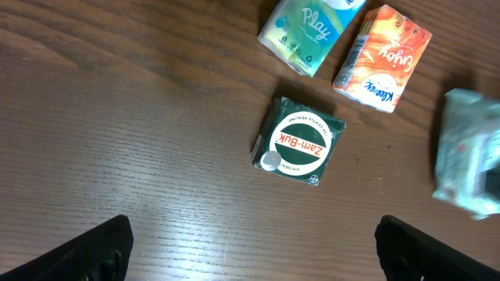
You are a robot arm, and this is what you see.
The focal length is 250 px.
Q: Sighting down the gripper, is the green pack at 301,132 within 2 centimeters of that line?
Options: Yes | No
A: No
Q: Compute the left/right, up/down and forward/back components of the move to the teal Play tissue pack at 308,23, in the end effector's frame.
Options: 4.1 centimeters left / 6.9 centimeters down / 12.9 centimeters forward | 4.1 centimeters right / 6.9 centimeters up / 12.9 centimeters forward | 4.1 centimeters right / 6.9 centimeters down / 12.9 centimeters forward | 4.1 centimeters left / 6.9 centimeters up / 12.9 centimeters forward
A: 4.1 centimeters right / 6.9 centimeters up / 12.9 centimeters forward
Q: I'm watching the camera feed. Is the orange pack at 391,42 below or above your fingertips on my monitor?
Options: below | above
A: above
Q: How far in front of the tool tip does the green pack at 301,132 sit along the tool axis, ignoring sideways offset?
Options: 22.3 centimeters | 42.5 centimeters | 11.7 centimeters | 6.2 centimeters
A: 11.7 centimeters
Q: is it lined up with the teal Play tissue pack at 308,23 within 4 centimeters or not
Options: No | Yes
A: No
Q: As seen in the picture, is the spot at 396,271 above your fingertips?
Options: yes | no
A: no
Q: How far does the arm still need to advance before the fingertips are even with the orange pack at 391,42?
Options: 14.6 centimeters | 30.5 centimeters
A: 14.6 centimeters
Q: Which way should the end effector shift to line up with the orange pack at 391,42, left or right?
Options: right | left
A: right
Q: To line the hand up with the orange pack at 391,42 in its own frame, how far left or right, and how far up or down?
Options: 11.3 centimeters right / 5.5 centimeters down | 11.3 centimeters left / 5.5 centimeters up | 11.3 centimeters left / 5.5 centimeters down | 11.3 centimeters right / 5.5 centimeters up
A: 11.3 centimeters right / 5.5 centimeters up
